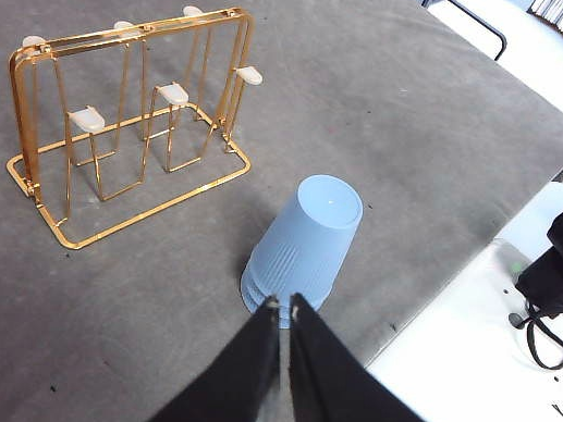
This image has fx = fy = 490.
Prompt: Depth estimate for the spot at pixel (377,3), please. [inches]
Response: 38.4 inches.

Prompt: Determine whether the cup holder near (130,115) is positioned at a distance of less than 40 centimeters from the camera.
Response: No.

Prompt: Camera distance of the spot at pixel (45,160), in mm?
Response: 526 millimeters.

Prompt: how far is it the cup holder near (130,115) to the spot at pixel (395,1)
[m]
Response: 0.658 meters.

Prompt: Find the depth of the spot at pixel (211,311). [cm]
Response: 47.5 centimeters.

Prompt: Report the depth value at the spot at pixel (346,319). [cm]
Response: 51.1 centimeters.

